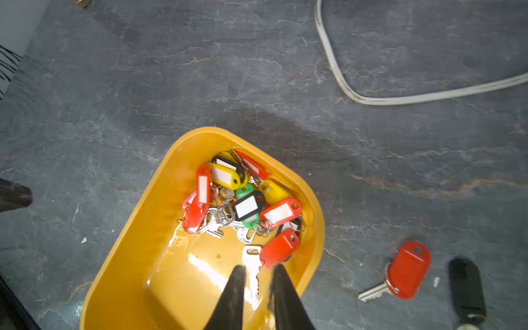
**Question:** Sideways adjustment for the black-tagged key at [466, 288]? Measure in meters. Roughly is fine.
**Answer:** 0.18 meters right.

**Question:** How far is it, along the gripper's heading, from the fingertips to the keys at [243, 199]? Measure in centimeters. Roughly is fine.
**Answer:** About 11 centimeters.

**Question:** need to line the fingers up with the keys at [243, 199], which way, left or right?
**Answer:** Left.

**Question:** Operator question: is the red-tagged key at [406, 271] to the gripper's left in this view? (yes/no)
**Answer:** No.

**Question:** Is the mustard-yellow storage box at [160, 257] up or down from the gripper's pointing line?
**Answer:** Down.

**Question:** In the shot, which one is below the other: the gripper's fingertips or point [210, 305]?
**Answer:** Point [210, 305].

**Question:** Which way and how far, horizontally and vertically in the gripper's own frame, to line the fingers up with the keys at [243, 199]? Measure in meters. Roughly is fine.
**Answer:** 0.02 meters left / 0.04 meters down.

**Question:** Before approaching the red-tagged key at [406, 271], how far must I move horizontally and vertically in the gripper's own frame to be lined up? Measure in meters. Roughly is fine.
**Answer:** 0.13 meters right / 0.07 meters down.

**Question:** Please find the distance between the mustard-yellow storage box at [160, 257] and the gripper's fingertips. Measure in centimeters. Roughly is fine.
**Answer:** About 20 centimeters.

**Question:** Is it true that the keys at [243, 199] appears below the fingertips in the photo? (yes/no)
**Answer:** No.

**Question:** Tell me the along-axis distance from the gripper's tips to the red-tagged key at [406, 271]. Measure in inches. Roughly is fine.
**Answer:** About 2 inches.

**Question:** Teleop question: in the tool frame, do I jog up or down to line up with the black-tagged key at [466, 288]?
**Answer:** Down.

